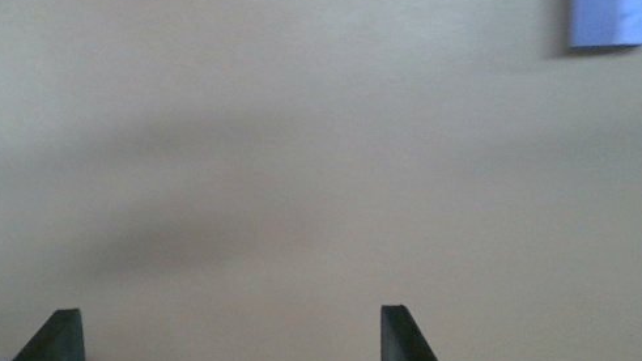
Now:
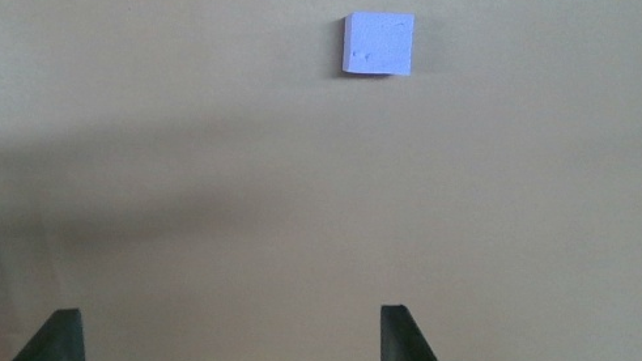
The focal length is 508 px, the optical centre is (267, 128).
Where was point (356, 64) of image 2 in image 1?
[627, 32]
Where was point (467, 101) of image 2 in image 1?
out of view
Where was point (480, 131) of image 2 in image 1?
out of view
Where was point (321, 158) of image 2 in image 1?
[542, 169]
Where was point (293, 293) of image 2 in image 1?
[506, 353]
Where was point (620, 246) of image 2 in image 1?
out of view
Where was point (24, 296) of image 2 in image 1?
out of view
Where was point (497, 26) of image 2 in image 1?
out of view
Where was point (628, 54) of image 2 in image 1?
out of view
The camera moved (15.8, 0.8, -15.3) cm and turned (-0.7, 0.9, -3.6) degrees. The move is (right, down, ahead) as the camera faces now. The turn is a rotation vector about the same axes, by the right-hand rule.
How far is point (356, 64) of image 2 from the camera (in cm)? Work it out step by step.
In image 1: (627, 32)
Lens distortion: small
With the camera's turn undone = (627, 32) rotated by (0.7, -0.9, 3.6) degrees = (621, 49)
Parallax in x = 621 - 356 = 265 px
Pixels from centre = 621 - 267 = 354 px
Depth = (focal length * move right - pixels from centre * move ahead) / parallax = (508 * 15.8 - 354 * (-15.3)) / 265 = (8026.4 - (-5416.2)) / 265 = 13442.6 / 265 = 50.7 cm
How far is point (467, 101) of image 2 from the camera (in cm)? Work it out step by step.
In image 1: out of view, so can't triangulate
Depth by eye ≈ 55.8 cm
